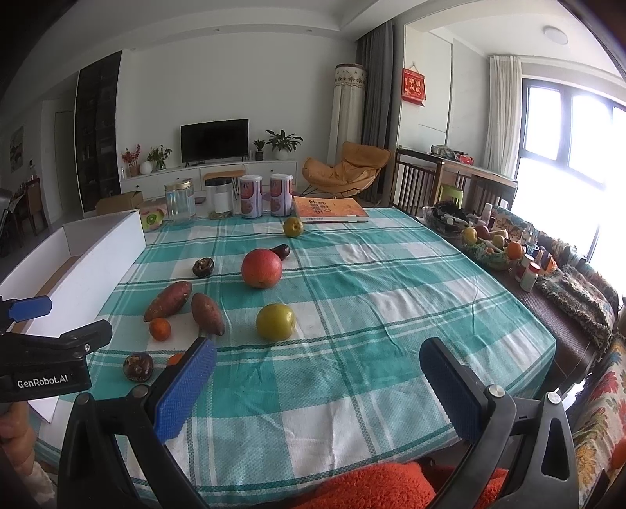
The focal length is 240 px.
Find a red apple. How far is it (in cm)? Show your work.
Location: (261, 267)
Edges: (241, 268), (282, 268)
Size in pixels = 282 - 241 = 41 px
Real size ≈ 6.5 cm
Distance = focal length * real size / size in pixels = 240 * 6.5 / 41 = 38.0 cm
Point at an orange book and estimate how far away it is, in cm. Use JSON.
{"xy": [309, 209], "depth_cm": 67.9}
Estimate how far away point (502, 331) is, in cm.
31.6
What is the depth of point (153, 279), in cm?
38.7
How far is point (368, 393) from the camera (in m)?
0.239
